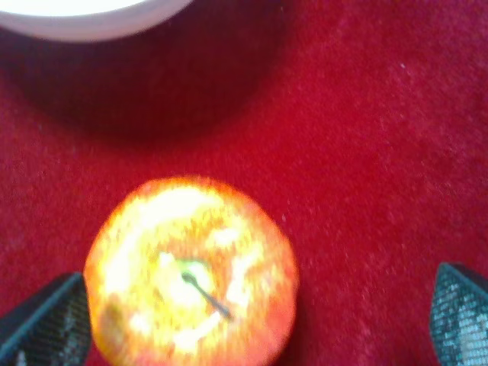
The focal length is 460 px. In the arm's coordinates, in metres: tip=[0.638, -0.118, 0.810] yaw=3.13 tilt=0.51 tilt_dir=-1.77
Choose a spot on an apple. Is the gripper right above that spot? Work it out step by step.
Apple: at (191, 275)
Where the gripper would land: (251, 294)
Gap right in the picture: about -0.018 m
Gap up in the picture: about 0.006 m
Picture right, in the arm's axes = (cos(yaw), sin(yaw)) = (cos(3.13), sin(3.13)) = (-1.000, 0.012)
Picture up, in the arm's axes = (-sin(yaw), cos(yaw)) = (-0.012, -1.000)
Move = gap right * picture right + gap up * picture up = -0.018 * (-1.000, 0.012) + 0.006 * (-0.012, -1.000) = (0.018, -0.006) m
Target = tip + move = (0.638, -0.118) + (0.018, -0.006) = (0.656, -0.124) m
Distance to move = sqrt(0.018^2 + (-0.006)^2) = 0.019 m
Lined up (within 0.02 m)? 0.019 < 0.02, so yes
